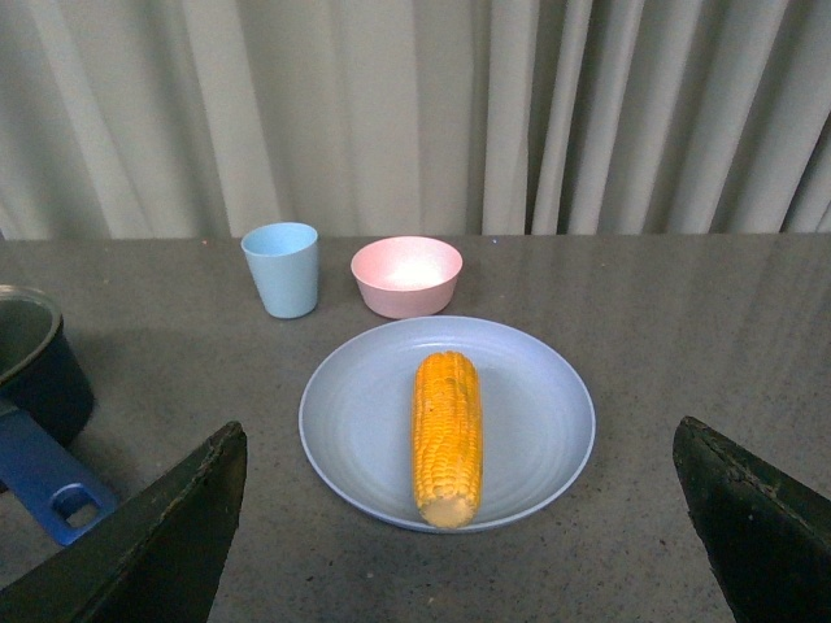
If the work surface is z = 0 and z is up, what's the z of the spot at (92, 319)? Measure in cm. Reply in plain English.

Relative to the work surface, the height of the spot at (92, 319) is 0.0 centimeters.

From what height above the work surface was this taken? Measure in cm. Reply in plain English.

The camera is 30.6 centimeters above the work surface.

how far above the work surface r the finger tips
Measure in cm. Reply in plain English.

The fingertips are 23.2 centimeters off the work surface.

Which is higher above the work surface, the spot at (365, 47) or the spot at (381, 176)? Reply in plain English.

Of the spot at (365, 47) and the spot at (381, 176), the spot at (365, 47) is higher.

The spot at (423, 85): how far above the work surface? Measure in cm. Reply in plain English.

Relative to the work surface, the height of the spot at (423, 85) is 19.8 centimeters.

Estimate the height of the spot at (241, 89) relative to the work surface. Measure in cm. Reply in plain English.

The spot at (241, 89) is 19.7 centimeters above the work surface.

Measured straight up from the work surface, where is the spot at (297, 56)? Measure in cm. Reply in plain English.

Measured up from the work surface, the spot at (297, 56) is at 22.8 centimeters.

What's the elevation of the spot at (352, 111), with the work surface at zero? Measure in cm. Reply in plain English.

Measured up from the work surface, the spot at (352, 111) is at 16.9 centimeters.

